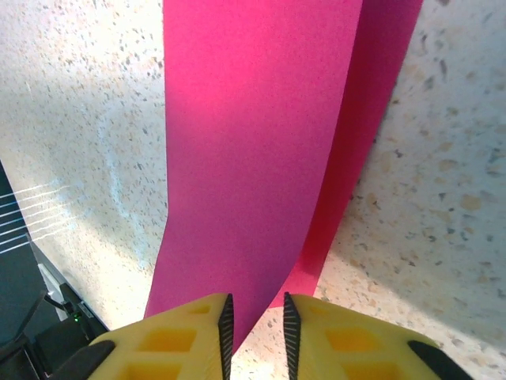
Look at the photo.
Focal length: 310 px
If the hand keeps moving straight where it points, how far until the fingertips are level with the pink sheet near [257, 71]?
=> 4.1 cm
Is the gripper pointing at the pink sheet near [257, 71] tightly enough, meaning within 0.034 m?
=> no
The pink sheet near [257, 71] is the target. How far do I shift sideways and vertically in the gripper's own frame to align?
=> 0.1 cm to the left and 6.3 cm up
